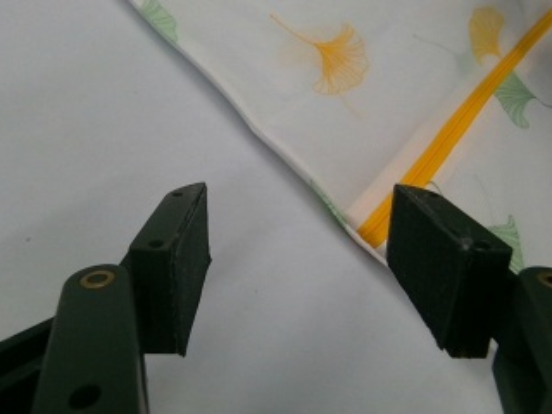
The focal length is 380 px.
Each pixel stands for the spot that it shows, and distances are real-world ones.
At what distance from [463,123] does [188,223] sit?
0.197 meters

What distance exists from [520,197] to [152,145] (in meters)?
0.201

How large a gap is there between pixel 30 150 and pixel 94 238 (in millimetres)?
44

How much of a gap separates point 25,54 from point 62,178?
6.0 cm

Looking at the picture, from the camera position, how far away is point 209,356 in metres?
0.136

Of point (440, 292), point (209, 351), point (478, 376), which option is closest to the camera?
point (440, 292)

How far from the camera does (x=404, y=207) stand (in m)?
0.096

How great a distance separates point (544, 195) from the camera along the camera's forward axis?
0.732ft

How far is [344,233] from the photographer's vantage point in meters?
0.172

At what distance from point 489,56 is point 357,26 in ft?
0.325

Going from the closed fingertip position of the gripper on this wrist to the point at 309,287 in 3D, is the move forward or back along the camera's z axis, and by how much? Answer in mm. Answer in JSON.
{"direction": "forward", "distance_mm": 46}

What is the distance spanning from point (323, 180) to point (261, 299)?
0.209 ft

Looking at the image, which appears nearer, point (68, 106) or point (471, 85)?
point (68, 106)

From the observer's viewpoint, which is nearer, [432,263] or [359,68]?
[432,263]

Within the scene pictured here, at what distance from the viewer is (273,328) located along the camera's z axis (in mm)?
147

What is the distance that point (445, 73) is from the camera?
0.767ft

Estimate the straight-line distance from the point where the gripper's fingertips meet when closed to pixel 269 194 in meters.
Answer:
0.056

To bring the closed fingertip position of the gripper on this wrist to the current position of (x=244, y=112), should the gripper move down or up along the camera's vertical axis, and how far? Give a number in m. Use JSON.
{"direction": "up", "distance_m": 0.047}

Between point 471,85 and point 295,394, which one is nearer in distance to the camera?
point 295,394

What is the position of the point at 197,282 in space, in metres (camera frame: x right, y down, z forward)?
(-0.019, 0.018, 0.090)

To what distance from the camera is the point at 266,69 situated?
0.191m

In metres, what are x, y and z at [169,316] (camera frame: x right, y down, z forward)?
(-0.021, 0.022, 0.074)

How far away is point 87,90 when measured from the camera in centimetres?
15.7

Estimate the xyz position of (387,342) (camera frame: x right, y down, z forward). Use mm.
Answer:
(47, 57, 160)

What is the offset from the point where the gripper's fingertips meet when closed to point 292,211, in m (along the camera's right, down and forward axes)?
(0.001, 0.000, 0.056)

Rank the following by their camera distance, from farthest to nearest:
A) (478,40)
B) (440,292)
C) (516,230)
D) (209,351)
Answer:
(478,40) → (516,230) → (209,351) → (440,292)

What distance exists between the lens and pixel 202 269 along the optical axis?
9.6 cm
